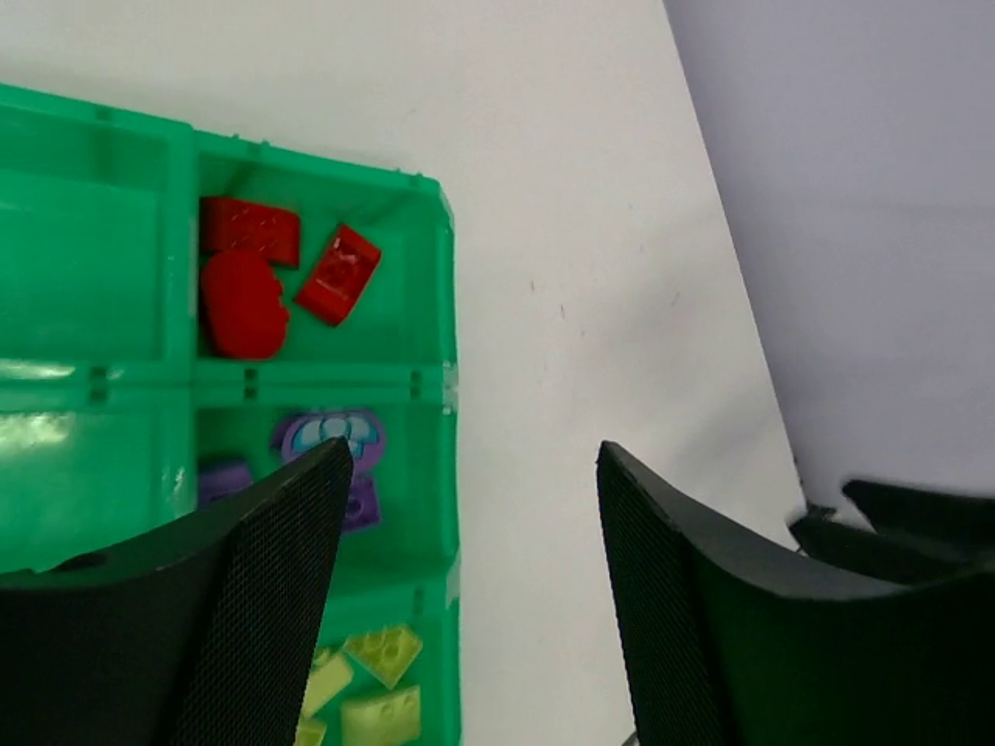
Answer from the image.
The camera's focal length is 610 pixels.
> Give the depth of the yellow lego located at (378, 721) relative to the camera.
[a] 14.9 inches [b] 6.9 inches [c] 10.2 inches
a
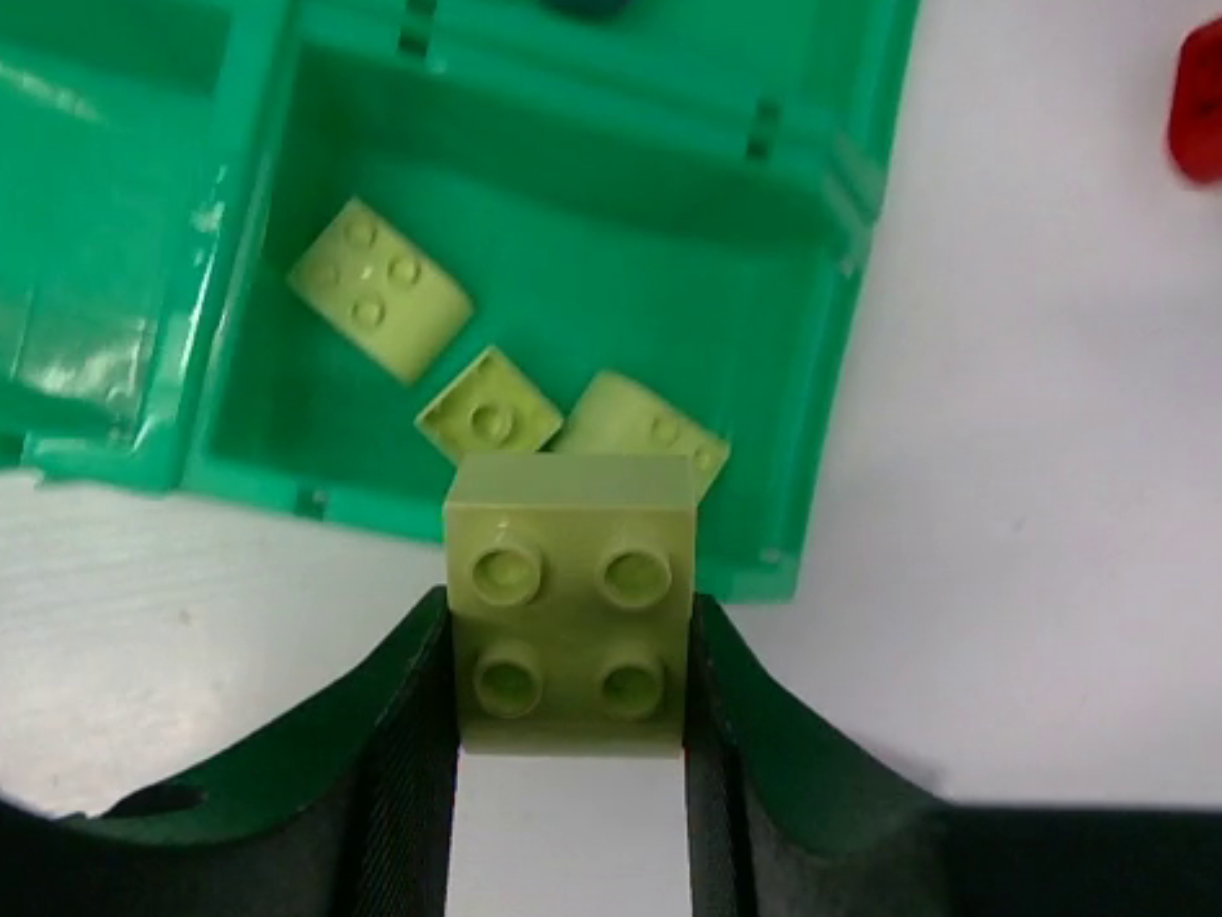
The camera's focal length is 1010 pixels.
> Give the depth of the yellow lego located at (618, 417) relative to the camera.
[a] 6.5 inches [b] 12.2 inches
b
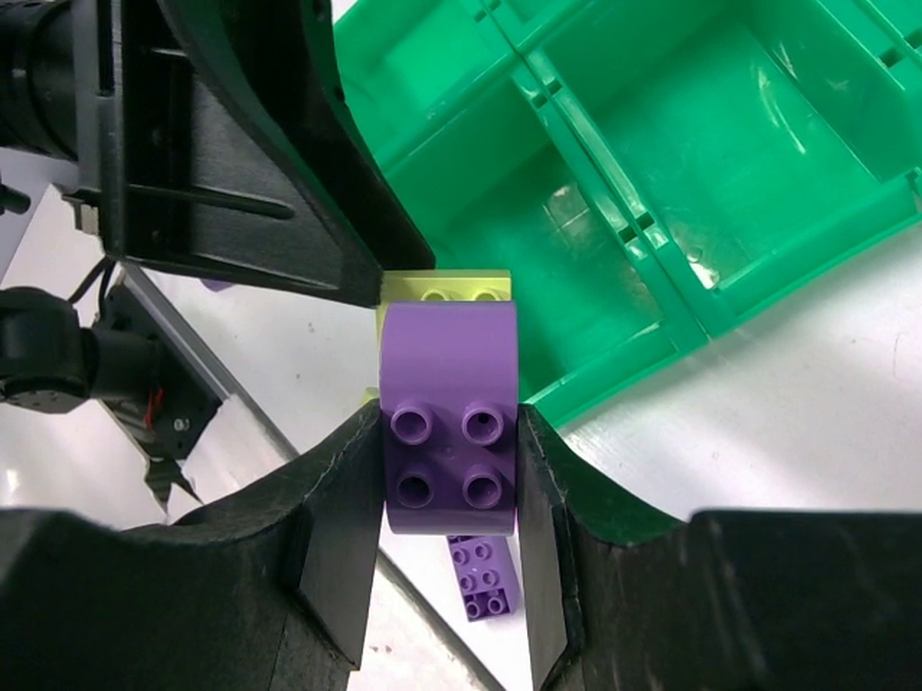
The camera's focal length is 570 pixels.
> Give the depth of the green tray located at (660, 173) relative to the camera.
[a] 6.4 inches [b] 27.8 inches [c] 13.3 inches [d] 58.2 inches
c
